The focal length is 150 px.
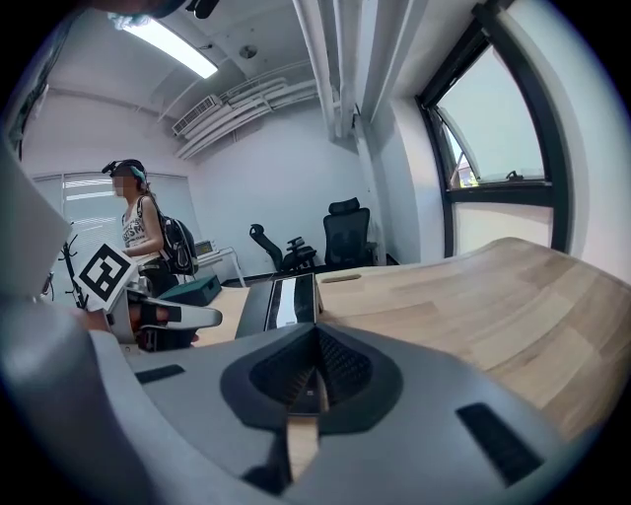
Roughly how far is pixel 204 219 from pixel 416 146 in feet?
10.905

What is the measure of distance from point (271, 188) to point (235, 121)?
3.971 ft

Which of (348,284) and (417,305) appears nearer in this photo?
(417,305)

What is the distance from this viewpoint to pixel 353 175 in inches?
76.25

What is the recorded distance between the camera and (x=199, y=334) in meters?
0.270

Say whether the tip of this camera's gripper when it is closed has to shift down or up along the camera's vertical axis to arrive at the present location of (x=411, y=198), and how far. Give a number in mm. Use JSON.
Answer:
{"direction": "up", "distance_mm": 476}

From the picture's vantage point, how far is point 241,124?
67.65 inches

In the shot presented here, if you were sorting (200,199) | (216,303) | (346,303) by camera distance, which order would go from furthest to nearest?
(200,199)
(216,303)
(346,303)

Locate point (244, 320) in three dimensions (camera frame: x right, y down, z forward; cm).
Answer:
(-10.3, 10.0, 19.1)

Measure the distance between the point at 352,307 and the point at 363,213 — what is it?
128.2cm

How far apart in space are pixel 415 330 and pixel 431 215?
3.897 ft

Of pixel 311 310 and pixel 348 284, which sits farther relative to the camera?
pixel 348 284

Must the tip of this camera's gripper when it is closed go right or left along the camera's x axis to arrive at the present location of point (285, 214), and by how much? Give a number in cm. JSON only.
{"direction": "left", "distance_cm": 45.5}

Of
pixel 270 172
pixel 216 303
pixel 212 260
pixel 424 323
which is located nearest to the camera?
pixel 424 323

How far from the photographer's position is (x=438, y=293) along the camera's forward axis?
235 millimetres

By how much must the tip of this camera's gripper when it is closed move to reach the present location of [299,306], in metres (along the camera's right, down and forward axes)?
(-0.015, 0.023, 0.090)

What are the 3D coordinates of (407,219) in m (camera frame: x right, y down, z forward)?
(0.849, -0.287, 1.230)

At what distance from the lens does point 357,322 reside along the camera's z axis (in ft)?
0.776

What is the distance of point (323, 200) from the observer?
6.867 feet

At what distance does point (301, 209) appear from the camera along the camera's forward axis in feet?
7.138

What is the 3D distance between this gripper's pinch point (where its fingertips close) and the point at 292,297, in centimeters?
10.8

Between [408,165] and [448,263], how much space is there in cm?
99.7

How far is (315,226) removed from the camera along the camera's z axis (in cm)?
220.9

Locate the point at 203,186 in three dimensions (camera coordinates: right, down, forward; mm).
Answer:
(-2110, -1202, 2298)

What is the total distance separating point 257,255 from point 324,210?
4.509ft

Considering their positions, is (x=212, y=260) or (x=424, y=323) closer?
(x=424, y=323)

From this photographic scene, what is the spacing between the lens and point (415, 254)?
3.904 feet
